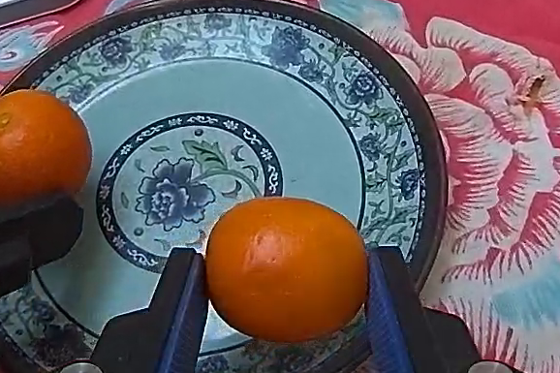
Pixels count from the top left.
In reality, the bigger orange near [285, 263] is 1.3 inches wide.
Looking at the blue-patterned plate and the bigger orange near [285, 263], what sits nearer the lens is the bigger orange.
